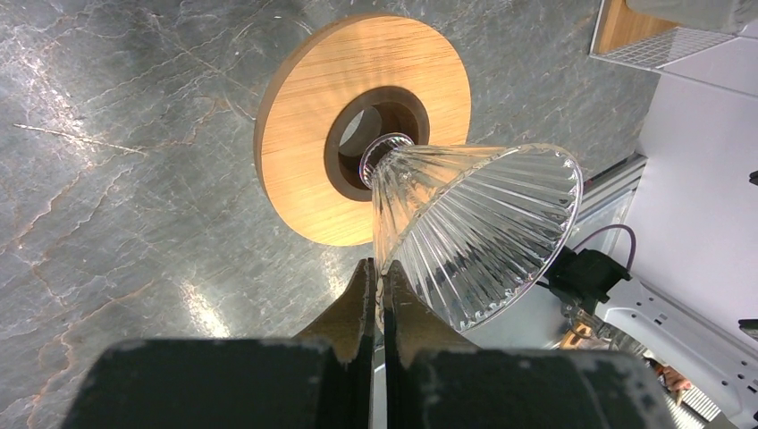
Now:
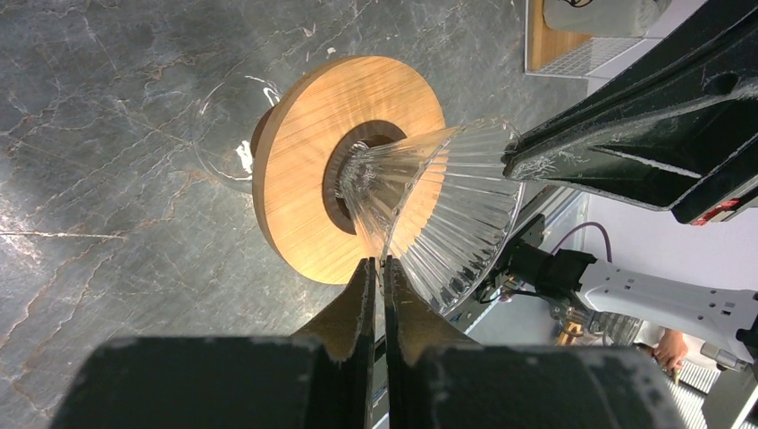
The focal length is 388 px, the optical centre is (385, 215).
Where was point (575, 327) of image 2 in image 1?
[584, 328]
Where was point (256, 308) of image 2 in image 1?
[263, 245]
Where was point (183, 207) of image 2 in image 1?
[205, 134]
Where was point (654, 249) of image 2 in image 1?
[688, 269]
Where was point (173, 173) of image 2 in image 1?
[199, 99]
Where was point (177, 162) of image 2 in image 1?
[204, 88]
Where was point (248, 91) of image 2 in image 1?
[284, 26]
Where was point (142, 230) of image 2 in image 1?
[163, 149]
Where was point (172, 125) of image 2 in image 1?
[204, 49]
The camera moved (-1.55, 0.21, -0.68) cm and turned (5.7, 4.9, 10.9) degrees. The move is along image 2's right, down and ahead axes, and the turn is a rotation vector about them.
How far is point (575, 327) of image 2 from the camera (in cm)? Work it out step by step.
Match in image 1: (584, 328)
Lens distortion: small
Without the rotation = (584, 328) rotated by (-5.7, -4.9, -10.9) degrees = (570, 329)
Parallax in x = 570 - 575 = -5 px, too small to triangulate
Depth ≈ 103.4 cm
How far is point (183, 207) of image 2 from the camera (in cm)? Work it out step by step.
Match in image 1: (205, 134)
Lens distortion: small
Without the rotation = (205, 134) rotated by (-5.7, -4.9, -10.9) degrees = (156, 210)
Parallax in x = 156 - 183 = -27 px
Pixels from centre = 156 - 385 = -229 px
Depth = (focal length × move right - pixels from centre × move ahead) / parallax = (388 × (-1.55) - (-229) × (-0.68)) / (-27) = (-601.4 - 155.72) / (-27) = -757.12 / (-27) = 28.0 cm
